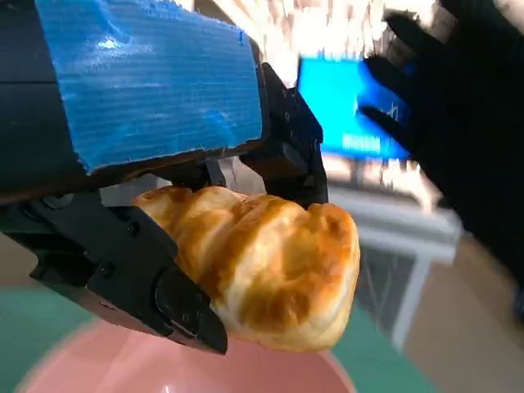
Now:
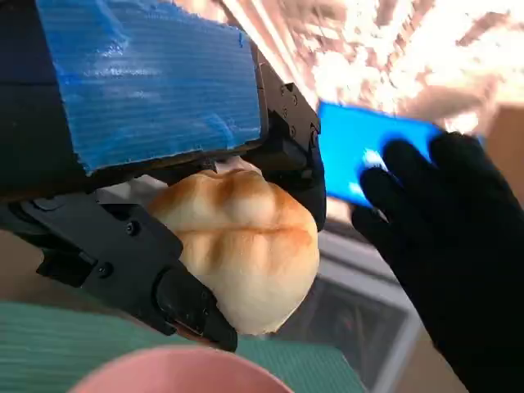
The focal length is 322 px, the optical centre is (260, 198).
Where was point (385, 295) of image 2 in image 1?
[391, 245]
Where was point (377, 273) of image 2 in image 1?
[381, 223]
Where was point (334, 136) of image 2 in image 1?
[320, 92]
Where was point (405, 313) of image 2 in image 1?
[414, 260]
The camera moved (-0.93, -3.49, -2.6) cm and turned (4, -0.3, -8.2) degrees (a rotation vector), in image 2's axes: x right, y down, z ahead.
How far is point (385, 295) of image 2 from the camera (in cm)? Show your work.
Match in image 1: (391, 245)
Lens distortion: small
With the camera's turn undone = (391, 245) rotated by (-4, 0.3, 8.2) degrees = (385, 287)
Parallax in y = 287 - 295 = -8 px, too small to triangulate
Depth by eye ≈ 104.3 cm
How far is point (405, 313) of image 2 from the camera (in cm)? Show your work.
Match in image 1: (414, 260)
Lens distortion: small
With the camera's turn undone = (414, 260) rotated by (-4, 0.3, 8.2) degrees = (407, 306)
Parallax in y = 306 - 313 = -7 px, too small to triangulate
Depth by eye ≈ 109.5 cm
